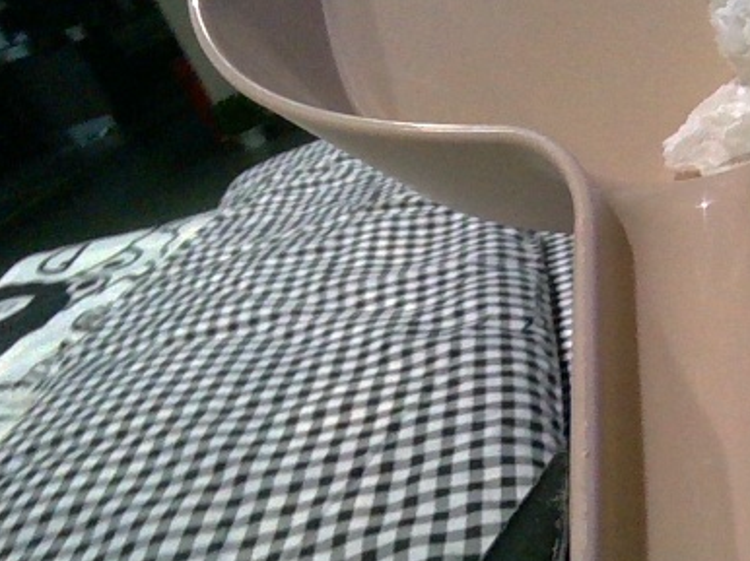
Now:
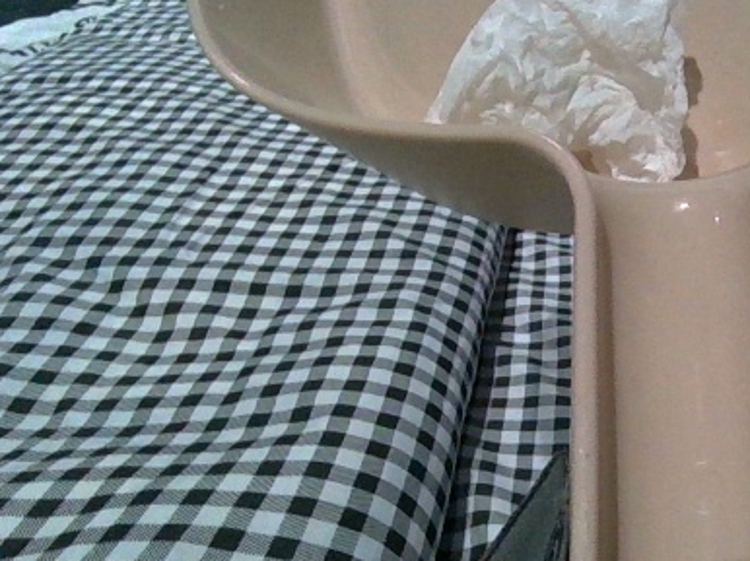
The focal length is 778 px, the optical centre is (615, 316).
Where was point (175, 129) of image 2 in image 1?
[179, 475]
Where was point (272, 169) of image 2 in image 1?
[291, 501]
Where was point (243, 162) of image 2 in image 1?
[258, 499]
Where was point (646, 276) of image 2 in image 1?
moved
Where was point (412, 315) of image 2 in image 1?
out of view
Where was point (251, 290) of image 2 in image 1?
out of view
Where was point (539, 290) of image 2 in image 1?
hidden
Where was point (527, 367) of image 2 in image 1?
out of view
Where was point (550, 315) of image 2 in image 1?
out of view
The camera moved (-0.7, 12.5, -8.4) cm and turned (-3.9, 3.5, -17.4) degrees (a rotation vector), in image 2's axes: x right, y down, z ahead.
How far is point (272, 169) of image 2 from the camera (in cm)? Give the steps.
Same point in image 1: (291, 501)
Lens distortion: small
With the camera's turn undone = (291, 501) rotated by (3.9, -3.5, 17.4) degrees = (204, 337)
Shift in y = 337 − 169 = 168 px
Pixels from centre = 337 − 316 = 21 px
Depth = (focal length × move down − pixels from centre × move ahead) / shift = (778 × 12.5 − 21 × (-8.4)) / 168 = (9725 − (-176.4)) / 168 = 9901.4 / 168 = 58.9 cm
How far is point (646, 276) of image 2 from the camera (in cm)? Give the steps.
Same point in image 1: it moved, so can't triangulate
Depth ≈ 10.6 cm
